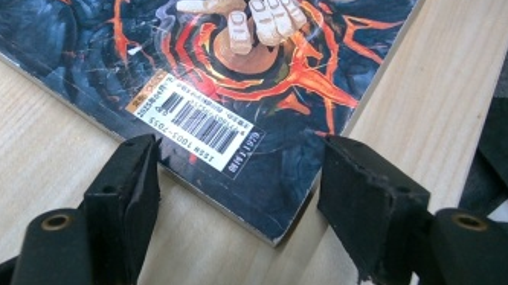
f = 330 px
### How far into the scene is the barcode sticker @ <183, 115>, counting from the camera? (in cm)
Roughly 10.1 centimetres from the viewpoint.

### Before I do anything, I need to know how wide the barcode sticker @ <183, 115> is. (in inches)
About 0.7 inches.

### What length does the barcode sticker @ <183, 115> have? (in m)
Around 0.040 metres, longest side.

